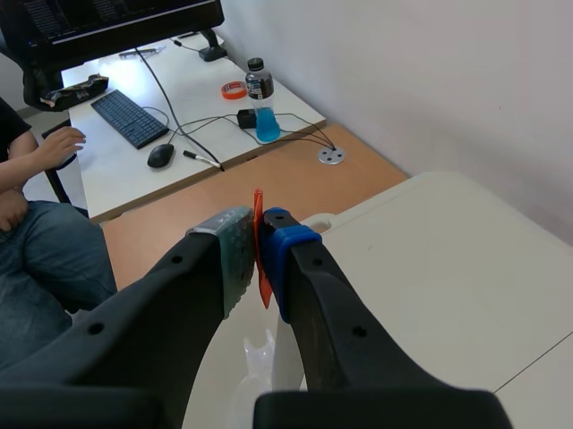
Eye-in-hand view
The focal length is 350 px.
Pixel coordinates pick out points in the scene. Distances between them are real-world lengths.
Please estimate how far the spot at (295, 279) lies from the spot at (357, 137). ~926 mm.
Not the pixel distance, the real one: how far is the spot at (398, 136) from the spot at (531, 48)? ~352 mm.
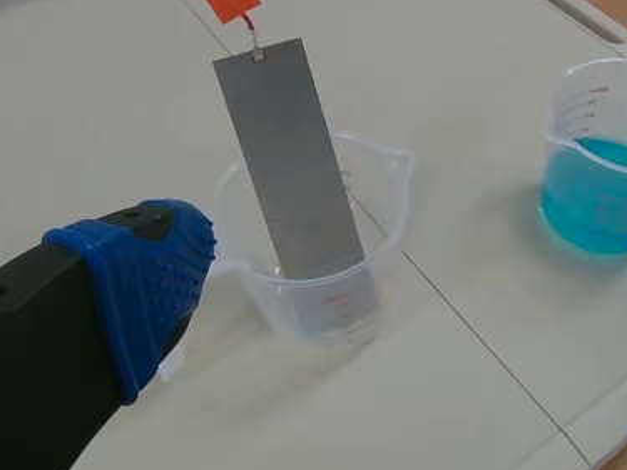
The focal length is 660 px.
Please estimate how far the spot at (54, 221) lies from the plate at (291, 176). ~179 mm.
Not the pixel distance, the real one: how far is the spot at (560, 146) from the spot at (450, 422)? ~153 mm.
